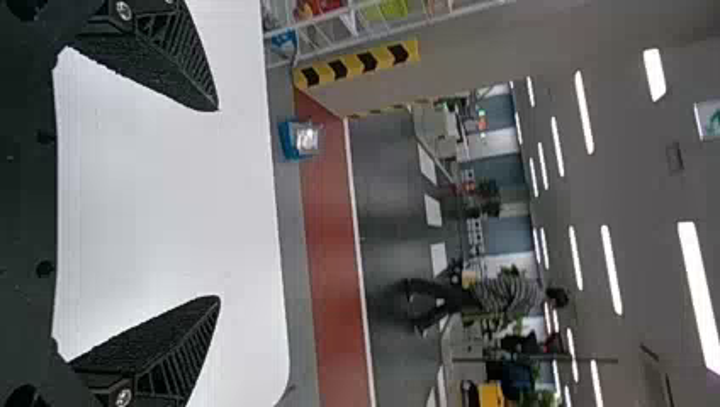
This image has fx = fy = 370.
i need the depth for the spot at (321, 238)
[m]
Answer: Approx. 2.41 m
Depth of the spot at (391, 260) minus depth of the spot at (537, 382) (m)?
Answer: Approx. -3.78 m
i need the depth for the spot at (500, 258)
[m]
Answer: Approx. 8.67 m
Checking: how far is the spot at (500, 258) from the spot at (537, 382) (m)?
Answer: Approx. 2.68 m
